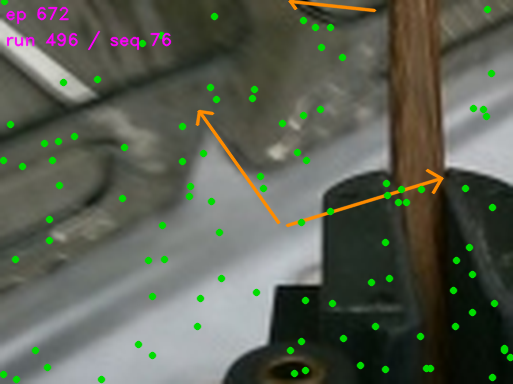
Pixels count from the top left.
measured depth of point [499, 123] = 28.4cm
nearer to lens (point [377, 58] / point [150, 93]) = point [150, 93]
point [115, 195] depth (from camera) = 20.6cm
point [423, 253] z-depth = 9.8cm
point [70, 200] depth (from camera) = 19.8cm
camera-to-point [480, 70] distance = 29.4cm
